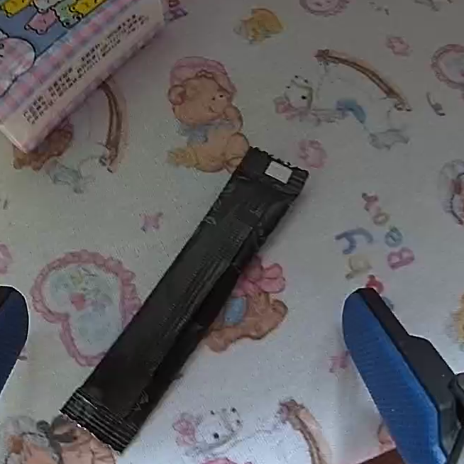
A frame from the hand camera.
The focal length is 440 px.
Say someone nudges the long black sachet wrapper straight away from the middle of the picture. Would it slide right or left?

left

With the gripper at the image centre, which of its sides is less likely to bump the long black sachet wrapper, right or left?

right

